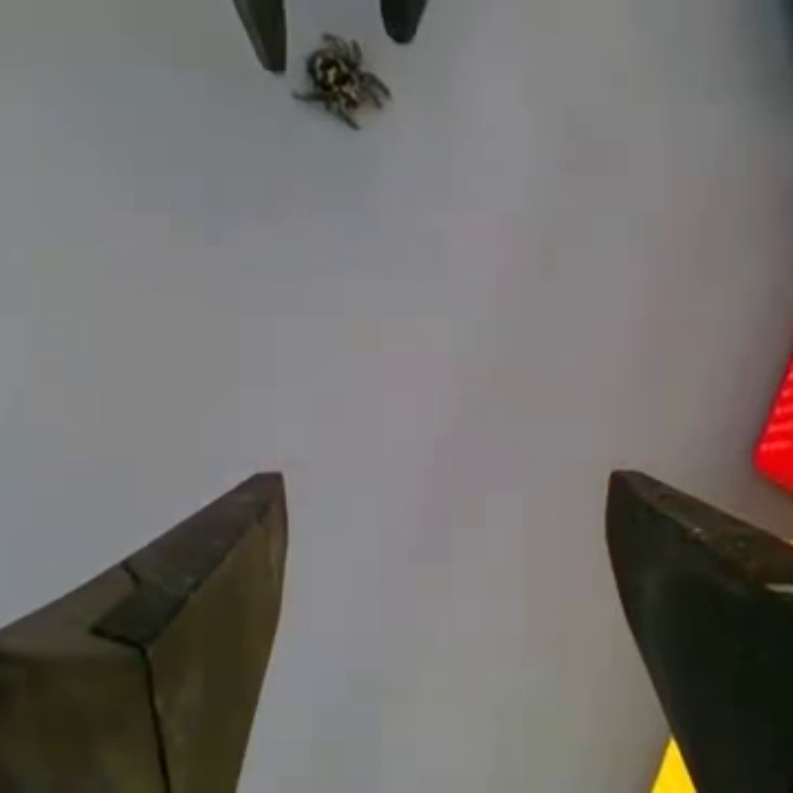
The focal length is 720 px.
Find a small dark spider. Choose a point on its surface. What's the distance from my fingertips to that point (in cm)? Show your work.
Where the fingertips would meet: pixel (449, 517), depth: about 10.9 cm
Small dark spider: pixel (344, 84), depth: about 23.3 cm
Ahead = object depth - fingertip depth = 23.3 - 10.9 = 12.4 cm
Right of the fingertips: about -2.2 cm
Down from the fingertips: about -12.0 cm
Straight-line distance = sqrt(ahead^2 + right^2 + down^2) = sqrt(12.4^2 + (-2.2)^2 + (-12.0)^2) = 17.4 cm
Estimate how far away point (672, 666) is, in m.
0.09
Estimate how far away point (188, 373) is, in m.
0.21
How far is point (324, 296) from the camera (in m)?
0.23
